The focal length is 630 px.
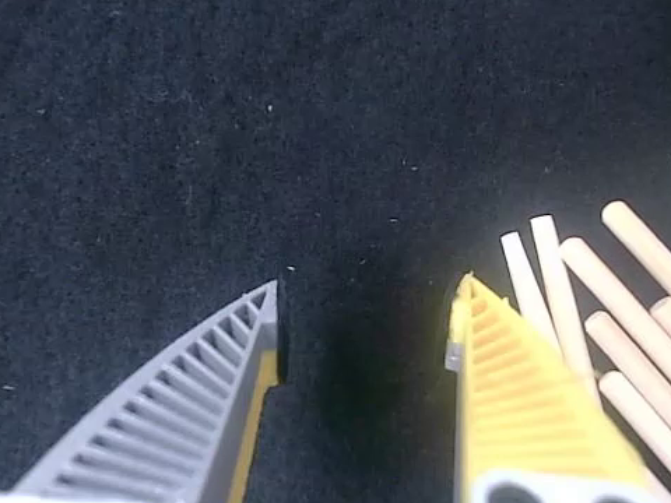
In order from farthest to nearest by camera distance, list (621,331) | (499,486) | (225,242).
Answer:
1. (225,242)
2. (621,331)
3. (499,486)

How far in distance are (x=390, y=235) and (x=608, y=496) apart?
0.260 ft

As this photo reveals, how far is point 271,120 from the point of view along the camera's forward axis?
0.154 metres

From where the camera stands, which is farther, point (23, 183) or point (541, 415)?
point (23, 183)

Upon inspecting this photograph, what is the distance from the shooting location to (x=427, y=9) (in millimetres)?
152

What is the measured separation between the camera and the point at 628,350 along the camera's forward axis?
13.0 cm

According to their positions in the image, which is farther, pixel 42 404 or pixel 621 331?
pixel 42 404

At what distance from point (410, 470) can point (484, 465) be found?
59mm

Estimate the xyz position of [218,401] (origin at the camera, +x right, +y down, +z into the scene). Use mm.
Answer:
(-16, 21, 91)

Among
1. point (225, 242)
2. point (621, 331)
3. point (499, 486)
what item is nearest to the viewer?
point (499, 486)

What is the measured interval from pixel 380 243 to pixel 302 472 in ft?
0.174

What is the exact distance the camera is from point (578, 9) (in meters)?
0.146

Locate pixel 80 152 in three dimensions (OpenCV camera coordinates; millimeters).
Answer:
(-64, -25, 160)

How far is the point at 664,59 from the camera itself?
0.466 ft

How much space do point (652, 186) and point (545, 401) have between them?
0.069 m

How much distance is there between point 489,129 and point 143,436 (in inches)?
3.97

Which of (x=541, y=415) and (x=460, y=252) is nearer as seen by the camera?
(x=541, y=415)

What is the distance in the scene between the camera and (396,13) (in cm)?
15.3

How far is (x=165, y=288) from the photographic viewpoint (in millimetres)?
152

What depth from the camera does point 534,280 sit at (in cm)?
13.9

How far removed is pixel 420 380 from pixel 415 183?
44mm

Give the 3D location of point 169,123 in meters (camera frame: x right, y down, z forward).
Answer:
(-0.041, -0.032, 0.157)

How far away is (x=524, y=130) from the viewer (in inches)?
5.69
